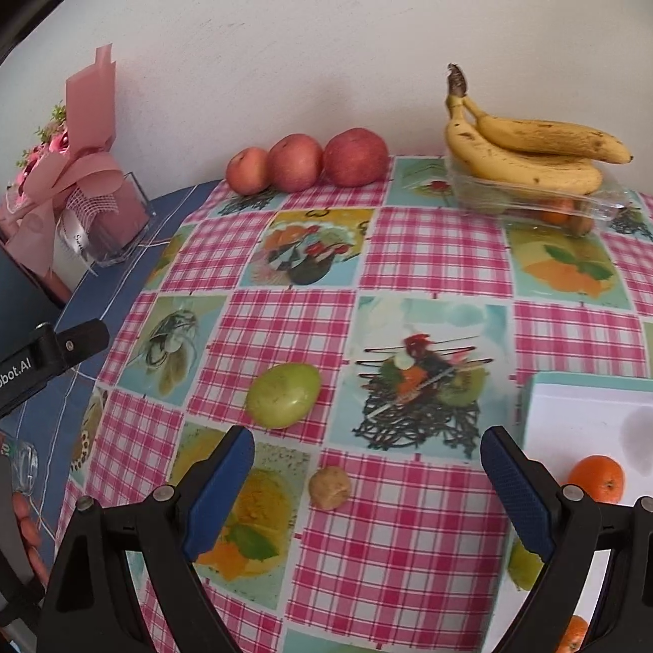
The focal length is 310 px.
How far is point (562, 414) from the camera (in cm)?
17.0
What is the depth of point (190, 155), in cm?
40.1
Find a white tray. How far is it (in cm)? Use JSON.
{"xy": [577, 416], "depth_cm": 16.6}
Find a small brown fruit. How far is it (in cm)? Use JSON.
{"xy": [329, 486], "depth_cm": 15.7}
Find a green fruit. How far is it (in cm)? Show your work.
Location: (284, 393)
Edge pixels: (266, 370), (302, 417)
Size in the image = sqrt((302 - 266)^2 + (417 - 370)^2) = 59 px
Actual size ≈ 3.6 cm
Depth = focal length * actual size / size in the image = 310 * 3.6 / 59 = 18.9 cm
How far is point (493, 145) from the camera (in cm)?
21.5
